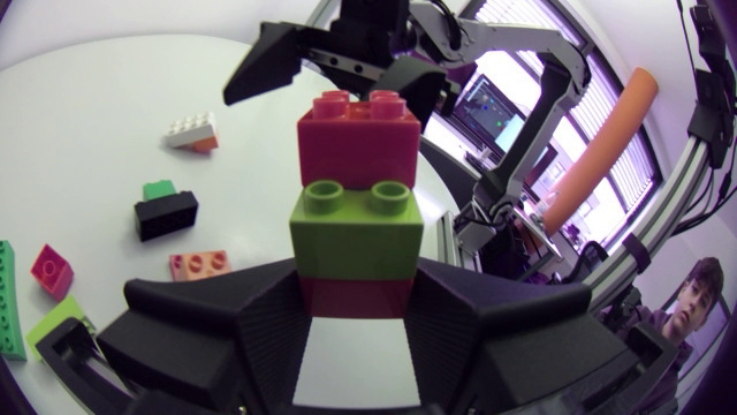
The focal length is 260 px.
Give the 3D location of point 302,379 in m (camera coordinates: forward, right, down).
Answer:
(0.175, -0.046, 0.162)

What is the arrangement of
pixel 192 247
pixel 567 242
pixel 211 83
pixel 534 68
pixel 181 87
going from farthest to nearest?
pixel 567 242 > pixel 534 68 > pixel 211 83 > pixel 181 87 > pixel 192 247

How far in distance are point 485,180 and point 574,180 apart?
1790 millimetres

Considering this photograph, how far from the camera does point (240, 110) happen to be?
43.5 centimetres

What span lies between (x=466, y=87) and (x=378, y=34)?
5.698 feet

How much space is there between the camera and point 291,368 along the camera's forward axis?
0.213 ft

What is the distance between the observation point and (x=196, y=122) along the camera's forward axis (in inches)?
10.82

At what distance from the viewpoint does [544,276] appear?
2.065 metres

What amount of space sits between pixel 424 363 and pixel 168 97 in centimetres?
47.0

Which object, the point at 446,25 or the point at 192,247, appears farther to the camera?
the point at 446,25

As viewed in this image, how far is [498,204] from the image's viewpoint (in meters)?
0.410

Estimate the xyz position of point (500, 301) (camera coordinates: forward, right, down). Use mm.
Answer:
(42, 28, 22)

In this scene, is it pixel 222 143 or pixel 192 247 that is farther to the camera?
pixel 222 143

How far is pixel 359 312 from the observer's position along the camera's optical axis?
8.2cm

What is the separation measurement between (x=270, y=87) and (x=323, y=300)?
142 millimetres

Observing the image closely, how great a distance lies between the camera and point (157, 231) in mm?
184

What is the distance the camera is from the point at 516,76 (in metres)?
1.959

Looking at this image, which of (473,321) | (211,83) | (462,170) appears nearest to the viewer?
(473,321)

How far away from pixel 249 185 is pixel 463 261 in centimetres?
36.4

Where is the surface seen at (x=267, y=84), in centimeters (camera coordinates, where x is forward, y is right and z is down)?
(15.9, -6.0, -6.9)

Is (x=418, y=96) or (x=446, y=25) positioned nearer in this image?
(x=418, y=96)

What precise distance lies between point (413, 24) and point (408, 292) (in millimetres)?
279

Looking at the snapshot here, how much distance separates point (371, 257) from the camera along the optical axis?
0.235 ft
